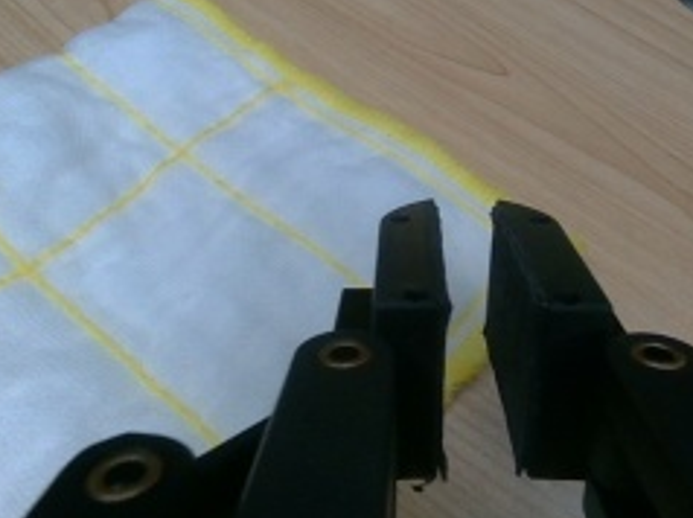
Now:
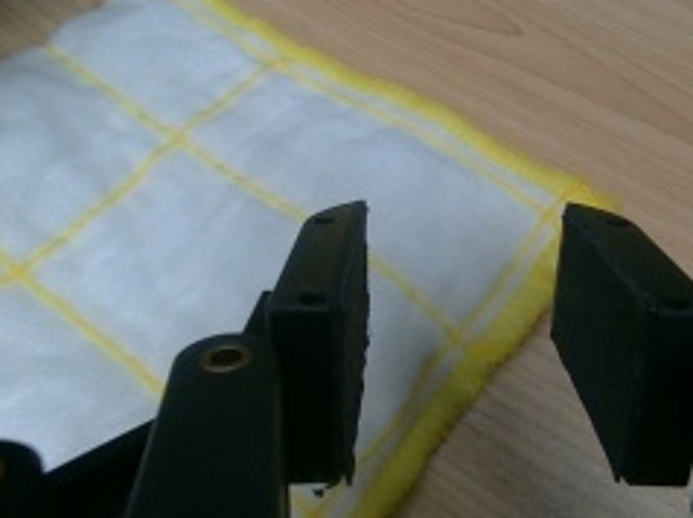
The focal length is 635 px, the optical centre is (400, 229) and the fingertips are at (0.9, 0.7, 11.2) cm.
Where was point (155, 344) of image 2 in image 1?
[153, 345]
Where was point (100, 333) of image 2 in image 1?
[102, 331]
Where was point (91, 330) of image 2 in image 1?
[94, 328]
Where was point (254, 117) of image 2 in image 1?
[256, 138]
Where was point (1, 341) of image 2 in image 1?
[10, 334]
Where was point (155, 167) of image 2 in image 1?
[160, 179]
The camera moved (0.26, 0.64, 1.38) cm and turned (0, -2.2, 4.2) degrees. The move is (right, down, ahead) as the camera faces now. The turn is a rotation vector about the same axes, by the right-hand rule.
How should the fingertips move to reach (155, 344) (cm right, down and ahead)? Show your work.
In image 1: (153, 345)
Lens distortion: small
Without the rotation = (153, 345) rotated by (0, 2.2, -4.2) degrees = (190, 360)
Parallax in x = 190 - 155 = 35 px
Pixels from centre = 190 - 400 = -210 px
Depth = (focal length × move right - pixels from centre × move ahead) / parallax = (635 × 0.26 - (-210) × 1.38) / 35 = (165.1 - (-289.8)) / 35 = 454.9 / 35 = 13.0 cm
Right of the camera = (x - centre x) × depth / focal length = (155 - 400) × 13.0 / 635 = -5.0 cm
Down from the camera = (y - centre y) × depth / focal length = (344 - 229) × 13.0 / 635 = 2.4 cm
From the fingertips = (right, down, depth) - fingertips = (-5.0, 2.4, 13.0) - (0.9, 0.7, 11.2) = (-5.9, 1.7, 1.8) cm
Between the fingers? no
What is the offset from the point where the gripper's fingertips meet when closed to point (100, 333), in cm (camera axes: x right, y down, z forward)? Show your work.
In image 1: (102, 331)
Lens distortion: small
Without the rotation = (102, 331) rotated by (0, 2.2, -4.2) degrees = (139, 350)
Parallax in x = 139 - 100 = 39 px
Pixels from centre = 139 - 400 = -261 px
Depth = (focal length × move right - pixels from centre × move ahead) / parallax = (635 × 0.26 - (-261) × 1.38) / 39 = (165.1 - (-360.18)) / 39 = 525.28 / 39 = 13.5 cm
Right of the camera = (x - centre x) × depth / focal length = (100 - 400) × 13.5 / 635 = -6.4 cm
Down from the camera = (y - centre y) × depth / focal length = (333 - 229) × 13.5 / 635 = 2.2 cm
From the fingertips = (right, down, depth) - fingertips = (-6.4, 2.2, 13.5) - (0.9, 0.7, 11.2) = (-7.3, 1.5, 2.3) cm
Between the fingers? no
